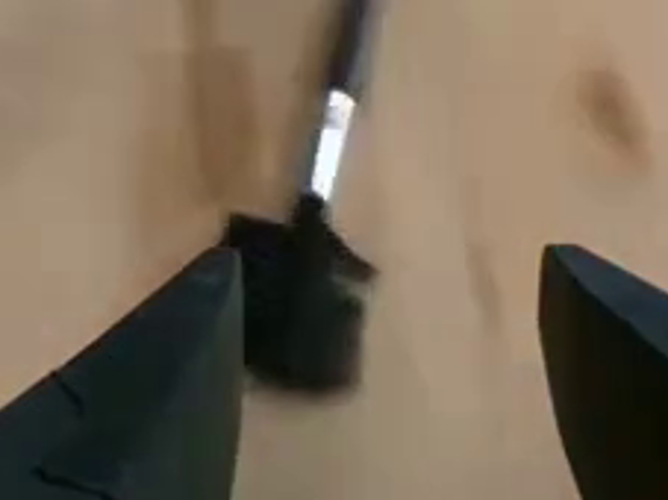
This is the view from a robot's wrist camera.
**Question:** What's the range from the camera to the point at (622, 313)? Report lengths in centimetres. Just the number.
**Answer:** 8.8

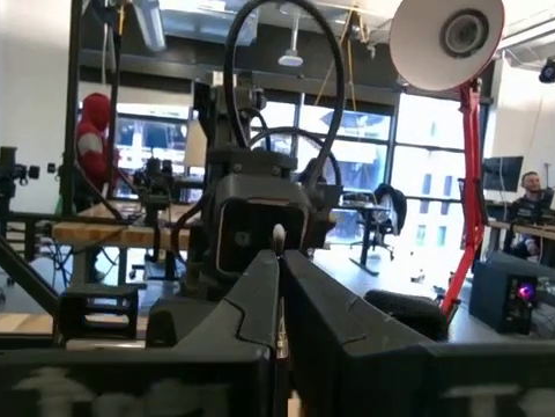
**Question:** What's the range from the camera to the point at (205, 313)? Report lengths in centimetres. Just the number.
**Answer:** 15.8

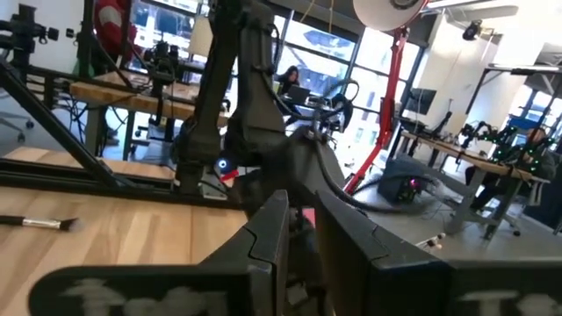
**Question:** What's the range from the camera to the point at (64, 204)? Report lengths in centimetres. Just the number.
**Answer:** 48.0

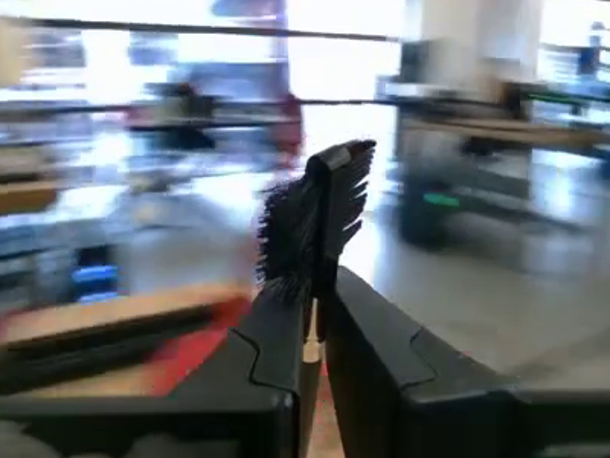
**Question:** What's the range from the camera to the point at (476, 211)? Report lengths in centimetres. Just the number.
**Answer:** 340.6

